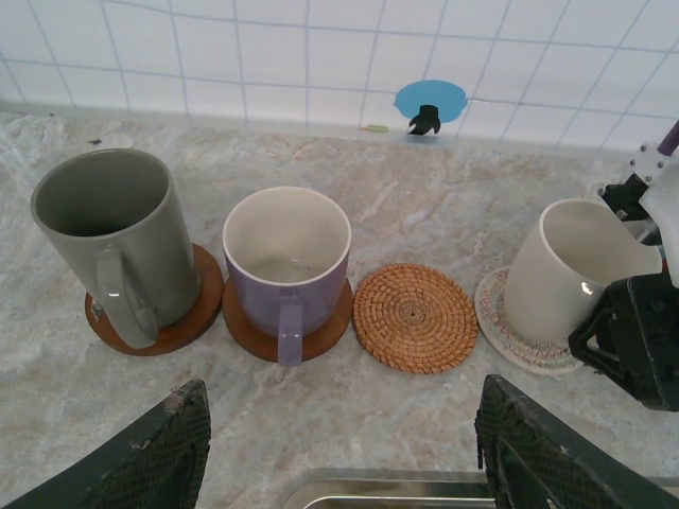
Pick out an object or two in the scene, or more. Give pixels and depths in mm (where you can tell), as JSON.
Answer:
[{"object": "lilac mug", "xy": [288, 260], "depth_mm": 357}, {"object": "patterned coaster", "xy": [507, 329], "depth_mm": 352}, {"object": "grey mug", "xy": [111, 227]}, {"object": "cream cup", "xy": [578, 278], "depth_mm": 263}, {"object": "bare woven coaster", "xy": [413, 315], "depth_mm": 357}]

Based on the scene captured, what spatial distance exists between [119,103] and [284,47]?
0.764 ft

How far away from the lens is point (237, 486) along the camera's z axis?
10.69 inches

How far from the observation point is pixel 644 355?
201mm

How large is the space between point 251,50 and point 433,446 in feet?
1.46

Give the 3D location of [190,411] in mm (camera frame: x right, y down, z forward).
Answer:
(-30, 32, 84)

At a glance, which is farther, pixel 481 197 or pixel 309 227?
pixel 481 197

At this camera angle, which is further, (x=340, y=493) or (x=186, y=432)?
(x=340, y=493)

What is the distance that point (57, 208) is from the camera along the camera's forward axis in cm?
26.0

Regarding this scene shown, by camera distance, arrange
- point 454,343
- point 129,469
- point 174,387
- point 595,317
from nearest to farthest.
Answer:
point 129,469, point 595,317, point 174,387, point 454,343

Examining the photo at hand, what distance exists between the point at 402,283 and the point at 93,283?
0.24 meters

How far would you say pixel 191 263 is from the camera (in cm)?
31.4

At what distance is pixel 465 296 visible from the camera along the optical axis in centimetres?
37.1

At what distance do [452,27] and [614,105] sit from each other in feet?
0.79

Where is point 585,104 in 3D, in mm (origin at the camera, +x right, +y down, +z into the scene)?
(310, -191, 517)

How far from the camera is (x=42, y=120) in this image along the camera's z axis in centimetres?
48.3

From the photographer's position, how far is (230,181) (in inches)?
17.52

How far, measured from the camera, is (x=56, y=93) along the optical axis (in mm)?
521
